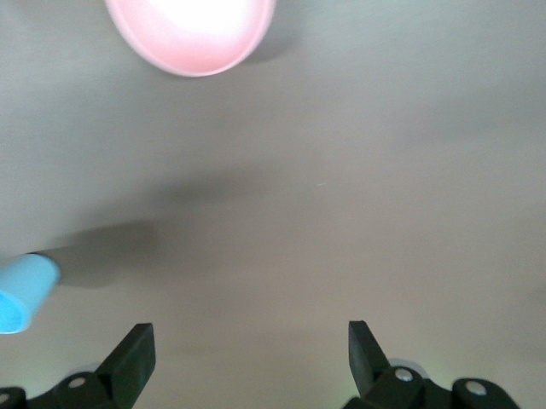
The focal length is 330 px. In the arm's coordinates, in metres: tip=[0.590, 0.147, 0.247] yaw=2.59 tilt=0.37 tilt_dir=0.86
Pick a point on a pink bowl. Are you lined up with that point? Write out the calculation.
Pink bowl: pixel (188, 37)
Spot straight below the gripper: (275, 158)
Offset right in the picture ≈ -0.080 m
Offset up in the picture ≈ 0.127 m
Picture right, in the arm's axes = (cos(yaw), sin(yaw)) = (cos(2.59), sin(2.59)) = (-0.852, 0.524)
Picture up, in the arm's axes = (-sin(yaw), cos(yaw)) = (-0.524, -0.852)
Move = offset right · picture right + offset up · picture up = -0.080 · (-0.852, 0.524) + 0.127 · (-0.524, -0.852) = (0.002, -0.150) m
Goal = tip + move = (0.590, 0.147) + (0.002, -0.150) = (0.592, -0.003) m
Length of the move = √(0.002² + (-0.150)²) = 0.150 m
Lined up (within 0.02 m)? 0.150 ≥ 0.02, so no
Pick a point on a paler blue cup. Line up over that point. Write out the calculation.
Paler blue cup: pixel (29, 279)
Spot straight below the gripper: (275, 158)
Offset right in the picture ≈ -0.318 m
Offset up in the picture ≈ -0.147 m
Picture right, in the arm's axes = (cos(yaw), sin(yaw)) = (cos(2.59), sin(2.59)) = (-0.852, 0.524)
Picture up, in the arm's axes = (-sin(yaw), cos(yaw)) = (-0.524, -0.852)
Move = offset right · picture right + offset up · picture up = -0.318 · (-0.852, 0.524) + (-0.147) · (-0.524, -0.852) = (0.348, -0.041) m
Goal = tip + move = (0.590, 0.147) + (0.348, -0.041) = (0.938, 0.106) m
Length of the move = √(0.348² + (-0.041)²) = 0.350 m
Lined up already (within 0.02 m)? 0.350 ≥ 0.02, so no
